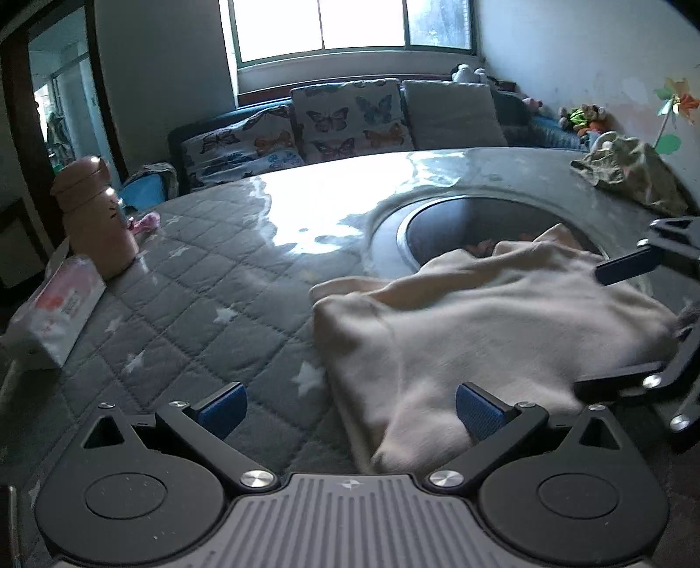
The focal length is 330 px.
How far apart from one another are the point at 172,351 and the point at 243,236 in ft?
0.56

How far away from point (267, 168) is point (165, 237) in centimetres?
120.0

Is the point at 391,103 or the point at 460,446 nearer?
the point at 460,446

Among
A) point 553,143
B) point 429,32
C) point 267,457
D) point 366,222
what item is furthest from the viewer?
point 429,32

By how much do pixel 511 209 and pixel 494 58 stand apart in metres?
2.75

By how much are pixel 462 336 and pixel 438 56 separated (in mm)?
2910

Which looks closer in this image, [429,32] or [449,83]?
[449,83]

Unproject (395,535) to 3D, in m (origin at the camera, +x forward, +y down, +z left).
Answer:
(0.043, 0.038, -0.007)

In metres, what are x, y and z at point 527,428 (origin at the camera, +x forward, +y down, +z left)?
(0.077, 0.035, -0.049)

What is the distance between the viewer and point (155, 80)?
1.27 m

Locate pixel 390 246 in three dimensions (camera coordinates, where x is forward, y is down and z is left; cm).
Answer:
(30.5, -5.6, -3.6)

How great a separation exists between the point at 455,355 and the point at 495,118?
2065 millimetres

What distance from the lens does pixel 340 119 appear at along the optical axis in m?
1.52

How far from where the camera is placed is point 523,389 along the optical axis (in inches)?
5.70

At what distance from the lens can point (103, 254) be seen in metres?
0.29

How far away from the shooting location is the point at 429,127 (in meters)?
1.63

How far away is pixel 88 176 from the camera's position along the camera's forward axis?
0.828 ft

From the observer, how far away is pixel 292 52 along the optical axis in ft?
6.35

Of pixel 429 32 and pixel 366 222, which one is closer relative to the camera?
pixel 366 222

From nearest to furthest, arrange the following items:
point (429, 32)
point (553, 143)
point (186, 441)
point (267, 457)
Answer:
1. point (186, 441)
2. point (267, 457)
3. point (553, 143)
4. point (429, 32)

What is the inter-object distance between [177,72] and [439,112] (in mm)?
1554

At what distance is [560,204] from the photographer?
36.7 centimetres

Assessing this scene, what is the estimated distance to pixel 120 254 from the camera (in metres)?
0.32
